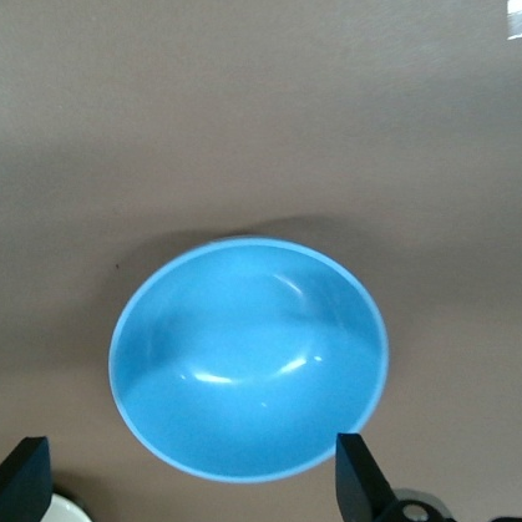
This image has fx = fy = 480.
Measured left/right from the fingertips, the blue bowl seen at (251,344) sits 1.0 inches right.
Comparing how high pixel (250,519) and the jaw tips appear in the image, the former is lower.
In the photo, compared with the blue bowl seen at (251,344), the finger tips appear lower.
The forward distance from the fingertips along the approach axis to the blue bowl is 4.6 inches.
